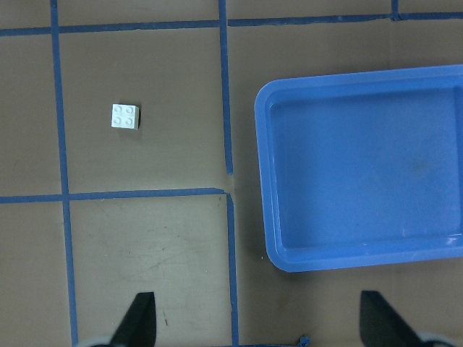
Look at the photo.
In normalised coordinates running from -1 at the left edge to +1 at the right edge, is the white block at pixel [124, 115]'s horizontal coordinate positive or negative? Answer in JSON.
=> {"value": "negative"}
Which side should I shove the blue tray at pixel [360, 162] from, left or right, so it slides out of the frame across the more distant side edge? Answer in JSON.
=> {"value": "right"}
